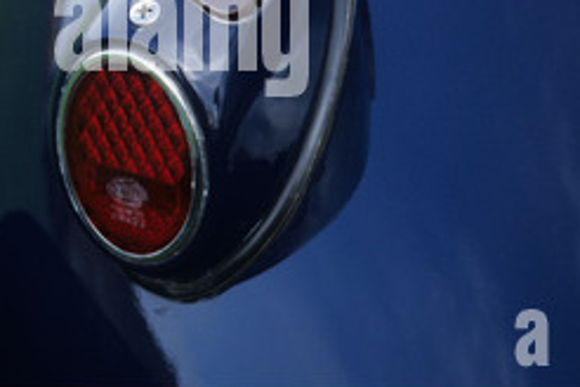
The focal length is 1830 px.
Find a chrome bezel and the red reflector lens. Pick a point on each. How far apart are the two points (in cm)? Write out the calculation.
Chrome bezel: at (187, 126), depth ~ 64.2 cm
Red reflector lens: at (128, 159), depth ~ 65.8 cm
Offset in the image plane ~ 2.4 cm
Depth offset = 65.8 - 64.2 = 1.6 cm
Distance = sqrt(offset in the image plane**2 + depth offset**2) = sqrt(2.4**2 + 1.6**2) = 2.9 cm
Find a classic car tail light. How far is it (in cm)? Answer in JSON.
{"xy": [220, 83], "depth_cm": 64.1}
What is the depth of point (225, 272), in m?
0.65
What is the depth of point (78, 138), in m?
0.67
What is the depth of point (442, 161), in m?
0.64
